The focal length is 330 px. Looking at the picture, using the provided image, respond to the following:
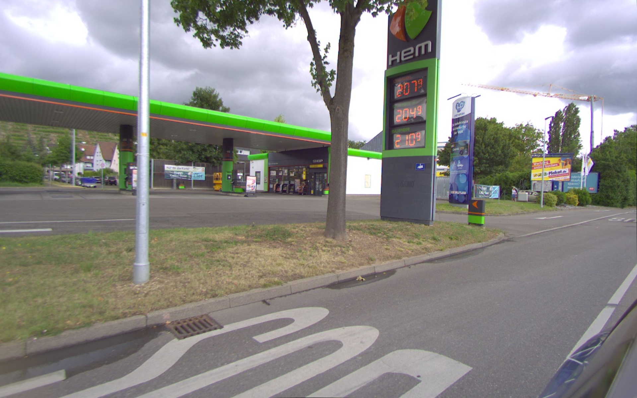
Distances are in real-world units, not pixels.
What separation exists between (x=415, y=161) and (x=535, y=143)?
244 feet

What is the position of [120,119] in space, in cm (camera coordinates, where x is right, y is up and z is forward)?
(-1211, 453, 2060)

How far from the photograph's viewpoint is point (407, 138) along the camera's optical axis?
11.8 m

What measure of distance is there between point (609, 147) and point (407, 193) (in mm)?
53684

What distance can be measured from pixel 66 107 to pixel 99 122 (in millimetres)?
4572

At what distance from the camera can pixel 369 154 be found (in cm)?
3187

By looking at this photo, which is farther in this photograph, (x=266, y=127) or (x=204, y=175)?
(x=204, y=175)

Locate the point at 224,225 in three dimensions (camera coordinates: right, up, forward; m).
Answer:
(-2.39, -0.78, 8.78)

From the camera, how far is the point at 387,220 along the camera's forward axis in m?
11.5

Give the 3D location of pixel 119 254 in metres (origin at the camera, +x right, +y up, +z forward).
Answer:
(-3.26, -0.96, 5.52)

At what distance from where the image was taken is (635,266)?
7019mm

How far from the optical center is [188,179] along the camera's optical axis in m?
41.7

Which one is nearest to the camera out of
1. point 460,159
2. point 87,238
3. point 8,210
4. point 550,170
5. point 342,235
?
point 87,238

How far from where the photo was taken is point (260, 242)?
7130 millimetres

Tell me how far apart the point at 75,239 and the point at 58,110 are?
16.4m

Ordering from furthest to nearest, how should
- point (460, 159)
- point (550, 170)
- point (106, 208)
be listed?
point (550, 170) > point (460, 159) > point (106, 208)

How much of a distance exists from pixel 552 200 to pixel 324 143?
77.5ft

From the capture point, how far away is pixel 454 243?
8715 millimetres

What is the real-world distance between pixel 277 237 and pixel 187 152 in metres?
37.5

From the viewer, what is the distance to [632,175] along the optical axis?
4370 cm

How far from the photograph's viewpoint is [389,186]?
471 inches

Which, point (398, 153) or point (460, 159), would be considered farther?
point (460, 159)

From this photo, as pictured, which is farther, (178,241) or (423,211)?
(423,211)
